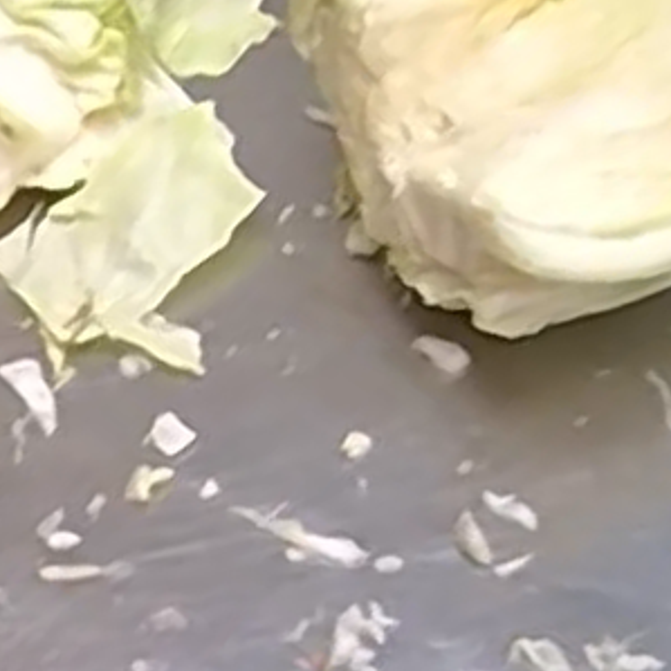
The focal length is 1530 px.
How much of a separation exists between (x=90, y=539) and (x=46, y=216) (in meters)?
0.126

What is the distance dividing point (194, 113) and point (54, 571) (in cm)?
17.3

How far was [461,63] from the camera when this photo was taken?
437mm

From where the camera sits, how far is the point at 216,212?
48.4cm

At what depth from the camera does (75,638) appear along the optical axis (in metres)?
0.402

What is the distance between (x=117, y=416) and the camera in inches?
17.61

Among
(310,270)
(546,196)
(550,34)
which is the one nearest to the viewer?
(546,196)

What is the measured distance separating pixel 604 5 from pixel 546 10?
18mm

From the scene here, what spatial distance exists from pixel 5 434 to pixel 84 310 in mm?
46

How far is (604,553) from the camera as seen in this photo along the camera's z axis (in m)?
0.416

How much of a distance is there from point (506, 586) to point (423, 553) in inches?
0.94

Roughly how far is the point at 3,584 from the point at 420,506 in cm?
11.3

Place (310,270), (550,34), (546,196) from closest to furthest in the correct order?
1. (546,196)
2. (550,34)
3. (310,270)

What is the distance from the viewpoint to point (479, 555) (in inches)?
16.35

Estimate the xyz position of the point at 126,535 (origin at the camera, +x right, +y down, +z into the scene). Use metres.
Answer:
(-0.056, 0.054, 0.420)

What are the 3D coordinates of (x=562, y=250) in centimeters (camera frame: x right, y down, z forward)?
(5.8, -2.2, 39.2)

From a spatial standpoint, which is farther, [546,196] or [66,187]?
[66,187]

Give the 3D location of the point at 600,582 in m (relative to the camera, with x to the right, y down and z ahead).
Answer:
(0.070, 0.065, 0.410)

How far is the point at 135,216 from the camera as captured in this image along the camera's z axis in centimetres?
48.0

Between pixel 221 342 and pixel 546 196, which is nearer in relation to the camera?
pixel 546 196

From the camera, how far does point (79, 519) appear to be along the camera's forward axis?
424 millimetres

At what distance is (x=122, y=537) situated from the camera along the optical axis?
420mm
